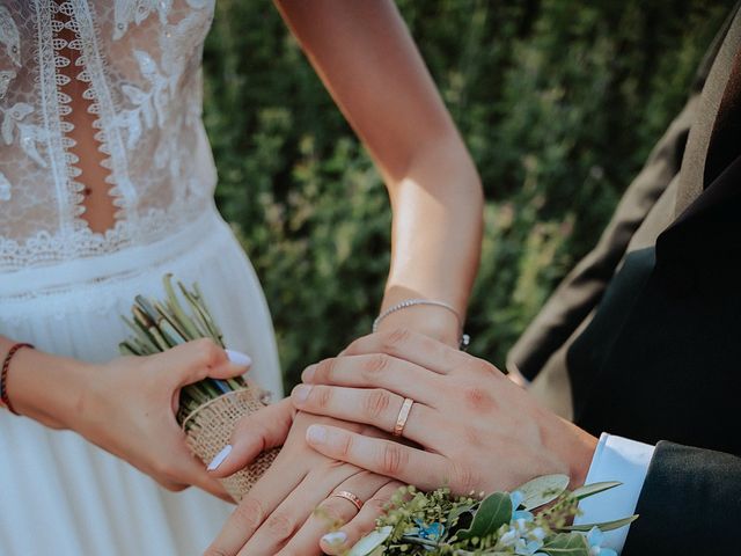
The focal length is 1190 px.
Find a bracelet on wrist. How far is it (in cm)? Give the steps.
Pixel: (428, 302)
Opposite edges: (383, 311), (462, 324)
Apparent size = √((462 − 383)² + (324 − 311)²) = 80 px
Real size ≈ 5.2 cm
Distance from the camera = focal length × real size ÷ apparent size = 1190 × 5.2 ÷ 80 = 77.3 cm
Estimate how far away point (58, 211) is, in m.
0.743
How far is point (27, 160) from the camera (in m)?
0.729
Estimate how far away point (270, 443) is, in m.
0.699
